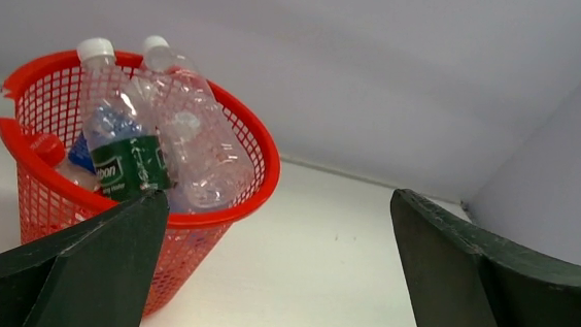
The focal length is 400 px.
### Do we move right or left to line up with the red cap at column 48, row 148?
left

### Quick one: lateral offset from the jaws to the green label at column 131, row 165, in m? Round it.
0.14 metres left

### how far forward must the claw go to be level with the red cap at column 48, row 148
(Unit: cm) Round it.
approximately 11 centimetres

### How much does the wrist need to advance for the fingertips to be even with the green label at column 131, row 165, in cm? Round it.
approximately 13 centimetres

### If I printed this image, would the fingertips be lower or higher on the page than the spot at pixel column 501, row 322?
higher

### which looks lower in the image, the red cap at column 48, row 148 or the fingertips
the fingertips

